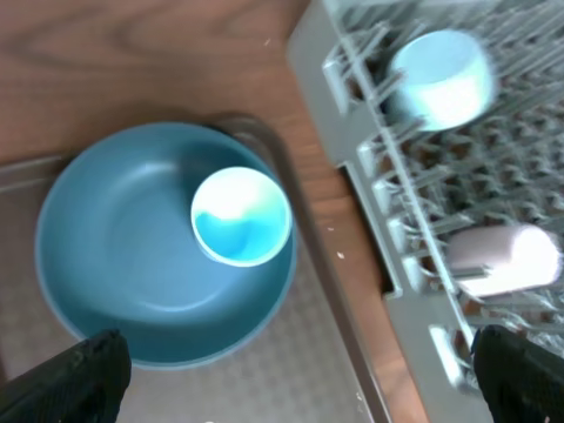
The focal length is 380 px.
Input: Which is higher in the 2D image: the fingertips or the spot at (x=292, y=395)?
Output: the fingertips
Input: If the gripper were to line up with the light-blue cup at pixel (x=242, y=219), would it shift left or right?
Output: left
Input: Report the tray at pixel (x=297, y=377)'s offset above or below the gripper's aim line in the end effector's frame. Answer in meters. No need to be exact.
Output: down by 0.23 m
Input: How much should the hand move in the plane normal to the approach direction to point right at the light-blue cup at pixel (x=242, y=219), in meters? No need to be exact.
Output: left by 0.05 m, then down by 0.08 m
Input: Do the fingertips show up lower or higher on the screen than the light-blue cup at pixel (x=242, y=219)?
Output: lower
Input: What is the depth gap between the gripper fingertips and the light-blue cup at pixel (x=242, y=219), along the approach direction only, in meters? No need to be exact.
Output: 0.23 m
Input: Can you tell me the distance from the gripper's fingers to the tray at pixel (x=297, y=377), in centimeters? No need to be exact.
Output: 30 cm
